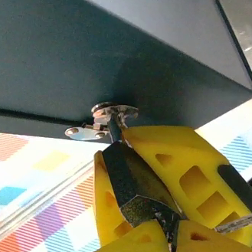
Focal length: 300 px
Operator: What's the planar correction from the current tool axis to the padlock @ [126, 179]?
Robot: 15 millimeters to the left, then 16 millimeters up
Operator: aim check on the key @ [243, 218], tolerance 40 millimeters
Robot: yes
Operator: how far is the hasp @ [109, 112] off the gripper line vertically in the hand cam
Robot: 21 millimeters up
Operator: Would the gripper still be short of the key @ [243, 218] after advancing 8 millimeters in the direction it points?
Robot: yes
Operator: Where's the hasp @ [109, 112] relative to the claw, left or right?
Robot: left
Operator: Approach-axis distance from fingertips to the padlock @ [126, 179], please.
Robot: 10 millimeters
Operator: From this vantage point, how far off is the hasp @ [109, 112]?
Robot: 128 millimeters
